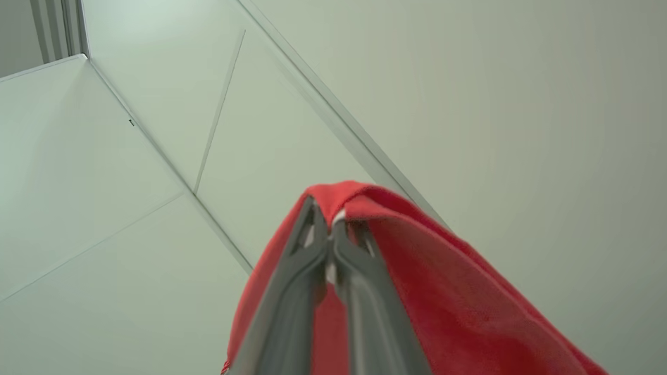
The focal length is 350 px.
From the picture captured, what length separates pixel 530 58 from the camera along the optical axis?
0.40 m

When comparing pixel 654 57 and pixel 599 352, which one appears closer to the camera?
pixel 654 57

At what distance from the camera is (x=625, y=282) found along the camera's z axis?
46.2cm

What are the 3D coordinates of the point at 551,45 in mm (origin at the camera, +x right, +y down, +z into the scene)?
(239, -156, 379)

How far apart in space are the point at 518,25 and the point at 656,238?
11.62 inches

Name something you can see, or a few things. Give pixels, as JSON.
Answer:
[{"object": "garment", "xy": [432, 316]}]

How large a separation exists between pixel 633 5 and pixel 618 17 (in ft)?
0.05

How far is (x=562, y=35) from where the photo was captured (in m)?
0.37

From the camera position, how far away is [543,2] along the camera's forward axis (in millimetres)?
364

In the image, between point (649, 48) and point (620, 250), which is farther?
point (620, 250)

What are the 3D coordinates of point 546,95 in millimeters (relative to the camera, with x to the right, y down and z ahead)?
(248, -107, 405)

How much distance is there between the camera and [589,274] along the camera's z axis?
487 mm

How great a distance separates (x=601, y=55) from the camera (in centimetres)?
35.7

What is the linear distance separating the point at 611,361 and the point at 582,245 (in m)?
0.23

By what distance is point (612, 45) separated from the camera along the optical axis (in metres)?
0.35

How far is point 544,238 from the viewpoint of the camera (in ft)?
1.63
